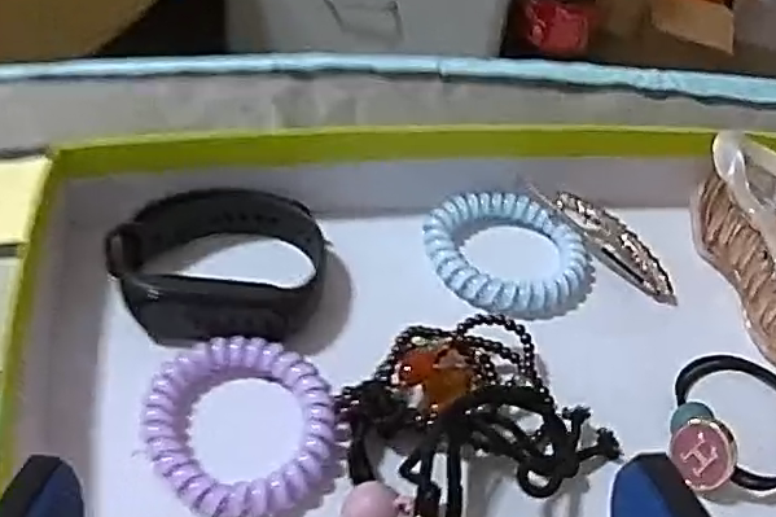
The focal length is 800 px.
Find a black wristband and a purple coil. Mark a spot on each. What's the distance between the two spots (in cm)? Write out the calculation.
Black wristband: pixel (178, 309), depth: about 21.8 cm
Purple coil: pixel (185, 379), depth: about 21.2 cm
Difference across the image: about 1.9 cm
Depth difference = 21.8 - 21.2 = 0.6 cm
Straight-line distance = sqrt(difference across the image^2 + depth difference^2) = sqrt(1.9^2 + 0.6^2) = 2.0 cm
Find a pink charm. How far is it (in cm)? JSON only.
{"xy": [704, 455], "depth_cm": 19.8}
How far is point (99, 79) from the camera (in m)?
0.320
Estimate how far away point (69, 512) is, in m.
0.106
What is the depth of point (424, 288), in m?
0.249
